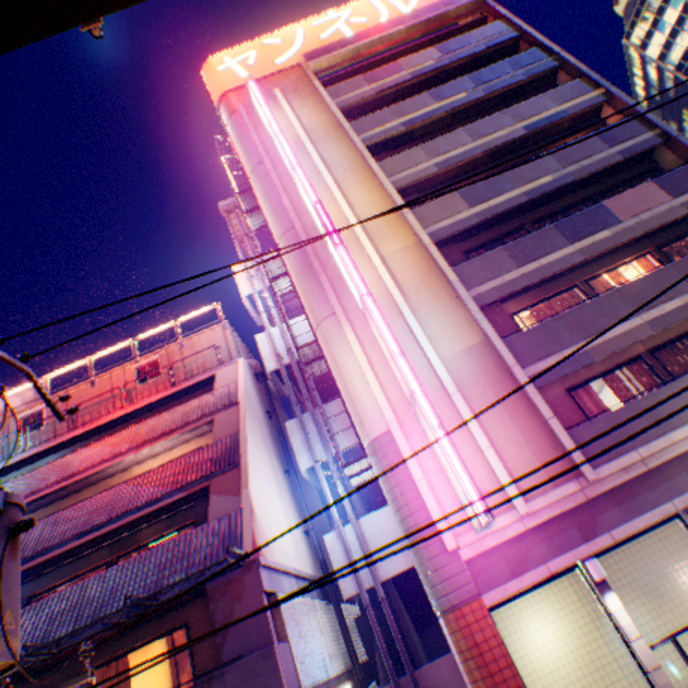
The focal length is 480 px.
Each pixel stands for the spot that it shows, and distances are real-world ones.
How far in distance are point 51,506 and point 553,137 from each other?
85.3ft

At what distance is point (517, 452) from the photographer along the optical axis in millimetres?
13520

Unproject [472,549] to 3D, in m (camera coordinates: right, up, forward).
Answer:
(3.19, -4.98, 12.61)

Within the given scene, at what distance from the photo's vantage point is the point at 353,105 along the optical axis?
22.3m

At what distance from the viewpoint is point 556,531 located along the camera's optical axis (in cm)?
1258

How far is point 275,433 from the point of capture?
22.8m

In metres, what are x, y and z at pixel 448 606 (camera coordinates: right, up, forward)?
(2.51, -6.20, 12.38)

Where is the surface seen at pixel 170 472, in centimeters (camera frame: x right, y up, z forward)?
(-593, -425, 1699)

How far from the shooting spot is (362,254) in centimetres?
1757

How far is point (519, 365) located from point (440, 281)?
396 centimetres

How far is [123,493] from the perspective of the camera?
667 inches

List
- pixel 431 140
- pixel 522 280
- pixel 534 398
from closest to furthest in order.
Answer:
pixel 534 398
pixel 522 280
pixel 431 140

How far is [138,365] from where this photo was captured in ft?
80.5

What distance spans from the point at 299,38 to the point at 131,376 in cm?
2033

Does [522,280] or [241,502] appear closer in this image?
[241,502]

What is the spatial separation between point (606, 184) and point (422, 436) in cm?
1300

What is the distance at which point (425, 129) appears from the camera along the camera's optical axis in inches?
841

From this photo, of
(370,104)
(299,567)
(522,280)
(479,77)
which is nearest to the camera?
(522,280)

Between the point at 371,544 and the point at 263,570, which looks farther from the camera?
the point at 371,544

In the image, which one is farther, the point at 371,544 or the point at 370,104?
the point at 370,104

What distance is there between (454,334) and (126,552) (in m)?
12.8

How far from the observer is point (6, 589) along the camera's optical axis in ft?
16.6

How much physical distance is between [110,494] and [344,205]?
13381 millimetres
